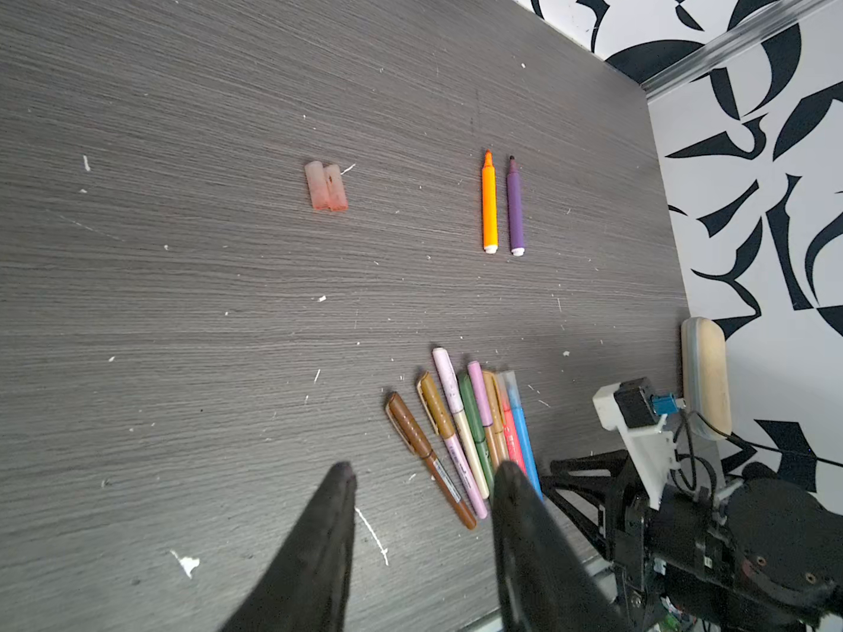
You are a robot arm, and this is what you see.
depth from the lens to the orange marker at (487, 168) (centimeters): 47.4
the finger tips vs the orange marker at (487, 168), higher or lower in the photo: lower
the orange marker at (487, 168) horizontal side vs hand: right
